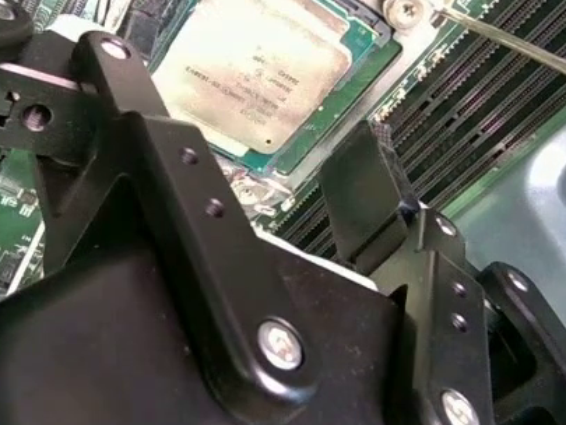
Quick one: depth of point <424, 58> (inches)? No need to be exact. 6
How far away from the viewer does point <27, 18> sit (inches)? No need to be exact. 4
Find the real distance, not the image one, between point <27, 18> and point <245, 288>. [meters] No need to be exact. 0.07
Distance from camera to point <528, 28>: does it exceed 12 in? No.
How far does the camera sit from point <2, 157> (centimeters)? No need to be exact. 16
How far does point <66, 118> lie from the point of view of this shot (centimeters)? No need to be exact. 10
